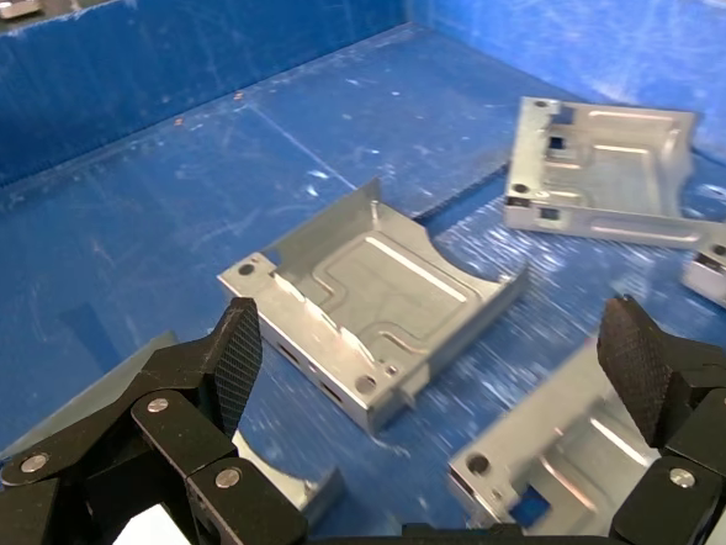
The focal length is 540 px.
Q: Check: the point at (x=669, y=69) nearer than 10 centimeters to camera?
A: No
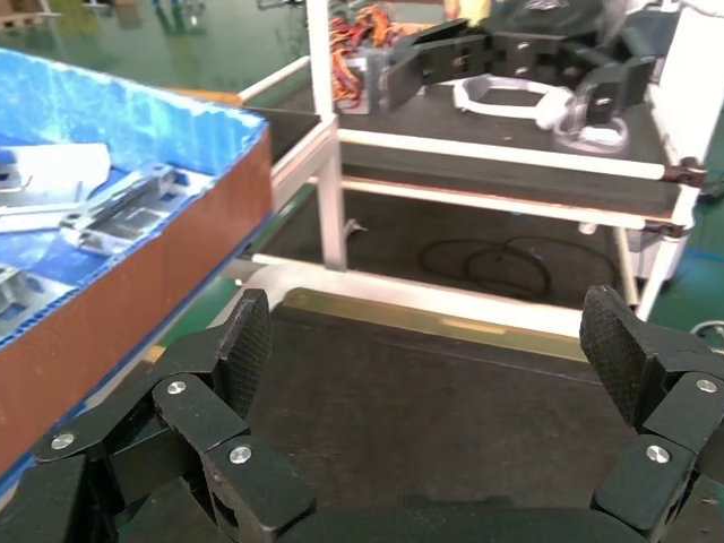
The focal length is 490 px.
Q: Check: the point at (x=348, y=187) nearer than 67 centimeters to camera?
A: No
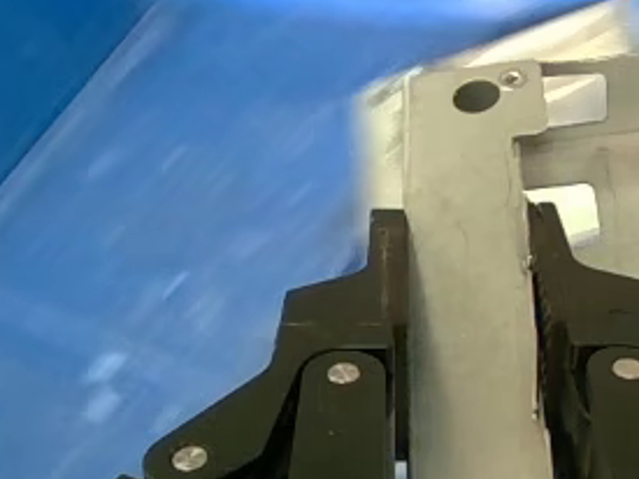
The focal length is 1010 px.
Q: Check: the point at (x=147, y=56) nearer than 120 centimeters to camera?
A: Yes
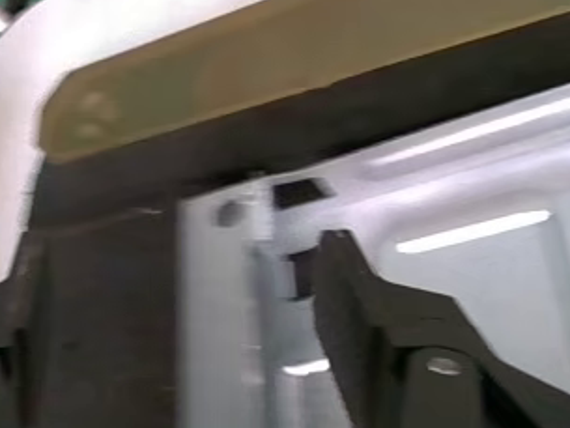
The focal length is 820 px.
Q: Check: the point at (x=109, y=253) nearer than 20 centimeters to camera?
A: No
